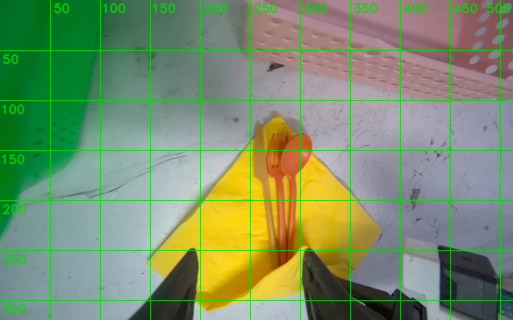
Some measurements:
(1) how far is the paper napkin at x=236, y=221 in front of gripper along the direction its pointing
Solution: 3 inches
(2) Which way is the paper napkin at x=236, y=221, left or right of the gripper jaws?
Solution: Left
